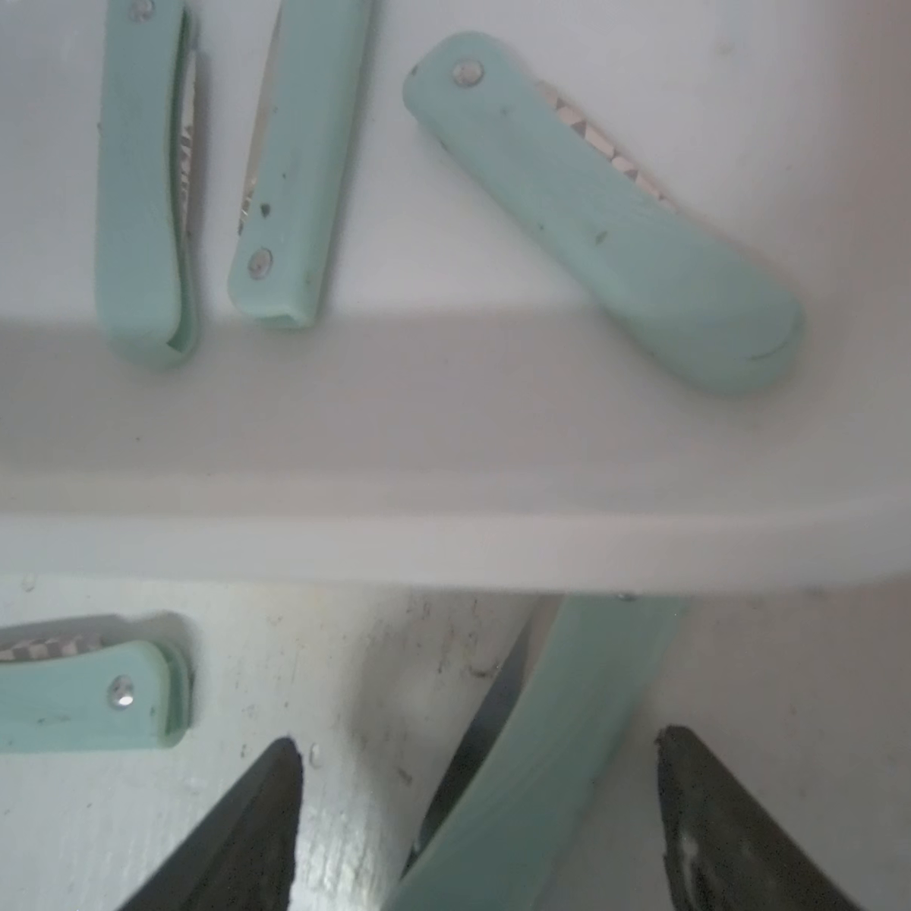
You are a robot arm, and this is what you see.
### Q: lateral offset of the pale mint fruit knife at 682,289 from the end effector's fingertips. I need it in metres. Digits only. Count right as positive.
0.044

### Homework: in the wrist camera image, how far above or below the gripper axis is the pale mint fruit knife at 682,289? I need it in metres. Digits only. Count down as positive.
-0.072

